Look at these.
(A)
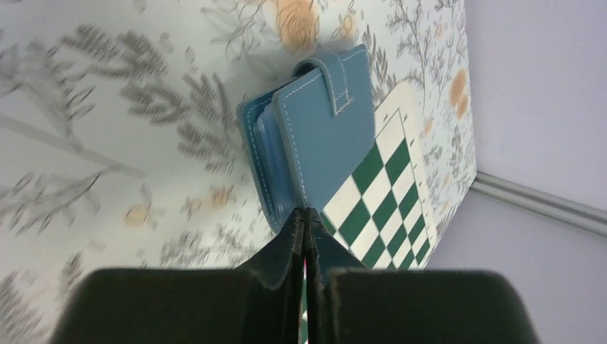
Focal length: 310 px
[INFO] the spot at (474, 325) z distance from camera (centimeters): 3
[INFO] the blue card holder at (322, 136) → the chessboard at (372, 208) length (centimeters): 16
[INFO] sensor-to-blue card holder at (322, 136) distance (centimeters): 15
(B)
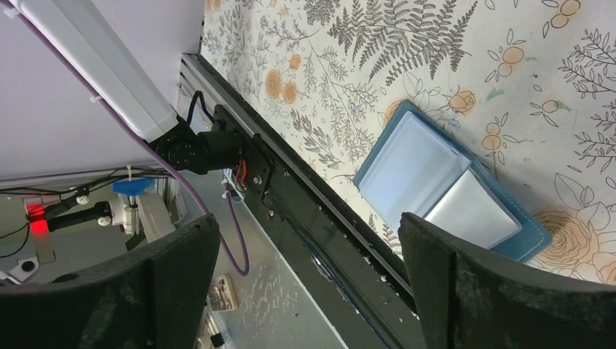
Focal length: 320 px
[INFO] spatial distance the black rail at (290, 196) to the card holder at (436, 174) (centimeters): 22
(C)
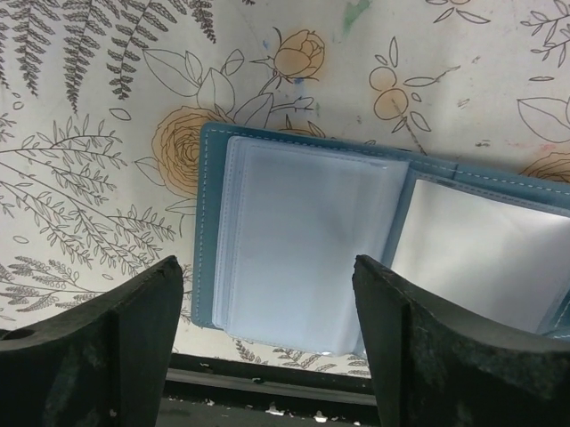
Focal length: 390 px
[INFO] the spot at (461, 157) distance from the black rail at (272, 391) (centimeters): 16
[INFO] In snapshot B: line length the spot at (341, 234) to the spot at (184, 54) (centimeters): 56
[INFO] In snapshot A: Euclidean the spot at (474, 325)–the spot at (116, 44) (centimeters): 13
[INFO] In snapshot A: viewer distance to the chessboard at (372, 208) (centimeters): 30
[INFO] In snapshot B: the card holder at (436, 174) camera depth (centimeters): 26
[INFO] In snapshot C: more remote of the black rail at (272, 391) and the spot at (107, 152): black rail at (272, 391)
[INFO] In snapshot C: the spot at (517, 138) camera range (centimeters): 15
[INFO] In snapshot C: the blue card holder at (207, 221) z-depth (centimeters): 17
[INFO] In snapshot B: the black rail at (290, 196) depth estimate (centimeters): 44
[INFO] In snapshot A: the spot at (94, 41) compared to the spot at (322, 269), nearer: spot at (322, 269)
